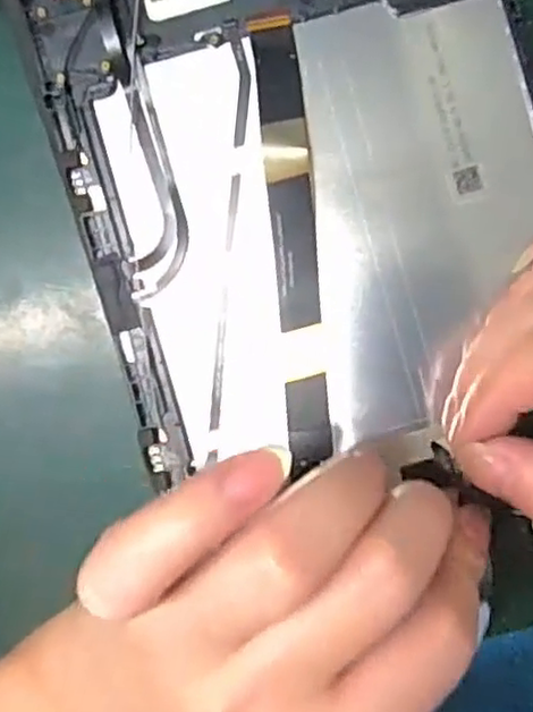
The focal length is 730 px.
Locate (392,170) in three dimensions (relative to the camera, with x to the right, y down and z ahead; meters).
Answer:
(0.039, -0.058, 0.221)

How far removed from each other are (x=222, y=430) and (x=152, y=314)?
1.64 inches

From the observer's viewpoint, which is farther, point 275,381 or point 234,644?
point 275,381

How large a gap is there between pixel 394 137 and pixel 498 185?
3.5 cm

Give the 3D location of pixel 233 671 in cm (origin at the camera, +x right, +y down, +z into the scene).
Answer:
(-0.6, 6.2, 15.3)

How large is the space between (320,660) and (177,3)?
189 mm

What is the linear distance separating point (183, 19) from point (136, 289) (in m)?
0.085

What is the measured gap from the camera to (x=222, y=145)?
0.226m

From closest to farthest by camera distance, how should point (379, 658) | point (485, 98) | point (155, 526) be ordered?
point (155, 526), point (379, 658), point (485, 98)

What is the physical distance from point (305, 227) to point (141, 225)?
0.167ft

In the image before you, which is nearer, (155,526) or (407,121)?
(155,526)

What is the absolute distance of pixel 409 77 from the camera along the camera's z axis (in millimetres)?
218

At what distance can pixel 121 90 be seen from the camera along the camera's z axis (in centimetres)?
22.8

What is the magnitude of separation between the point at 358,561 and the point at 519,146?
0.452 feet

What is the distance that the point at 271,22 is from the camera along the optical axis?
22.1cm

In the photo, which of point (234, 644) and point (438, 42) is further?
point (438, 42)

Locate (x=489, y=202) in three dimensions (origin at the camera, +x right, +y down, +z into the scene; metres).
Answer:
(0.069, -0.048, 0.217)

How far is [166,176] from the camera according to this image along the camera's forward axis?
0.751ft

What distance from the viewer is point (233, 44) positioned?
22.3 cm

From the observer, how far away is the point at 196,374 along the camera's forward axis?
0.765 ft

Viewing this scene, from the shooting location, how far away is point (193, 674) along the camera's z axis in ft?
0.511

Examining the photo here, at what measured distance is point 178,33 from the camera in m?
0.225

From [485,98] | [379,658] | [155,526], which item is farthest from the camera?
[485,98]
